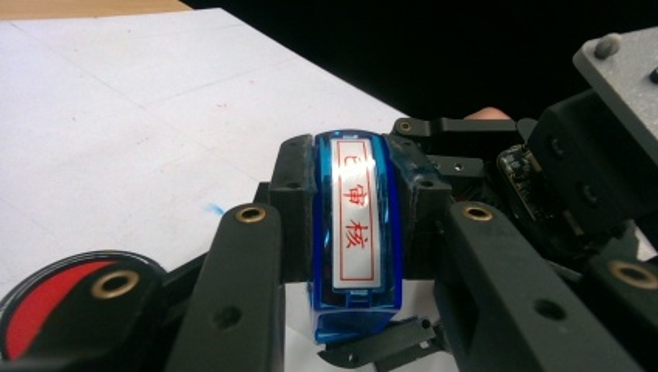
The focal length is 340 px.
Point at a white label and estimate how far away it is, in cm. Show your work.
Location: (357, 250)
Edge pixels: (335, 214), (378, 213)
Apparent size = √((378 - 335)² + (214 - 213)²) = 43 px
Actual size ≈ 1.2 cm
Distance = focal length · actual size / apparent size = 340 · 1.2 / 43 = 9.5 cm
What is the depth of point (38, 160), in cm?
20.4
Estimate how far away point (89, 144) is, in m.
0.227
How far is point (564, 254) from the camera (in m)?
0.125
